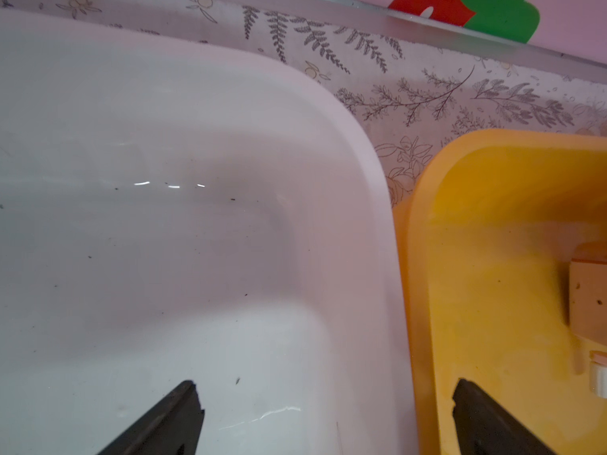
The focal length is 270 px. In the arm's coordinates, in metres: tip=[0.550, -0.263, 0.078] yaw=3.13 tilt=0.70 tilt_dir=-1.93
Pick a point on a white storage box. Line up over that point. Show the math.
White storage box: at (123, 240)
Spot straight below the gripper: (304, 353)
Gap right in the picture ≈ -0.091 m
Gap up in the picture ≈ 0.055 m
Picture right, in the arm's axes = (cos(yaw), sin(yaw)) = (cos(3.13), sin(3.13)) = (-1.000, 0.012)
Picture up, in the arm's axes = (-sin(yaw), cos(yaw)) = (-0.012, -1.000)
Move = gap right × picture right + gap up × picture up = -0.091 × (-1.000, 0.012) + 0.055 × (-0.012, -1.000) = (0.090, -0.056) m
Goal = tip + move = (0.550, -0.263) + (0.090, -0.056) = (0.640, -0.319) m
Length of the move = √(0.090² + (-0.056)²) = 0.106 m
Lined up already (within 0.02 m)? 0.106 ≥ 0.02, so no
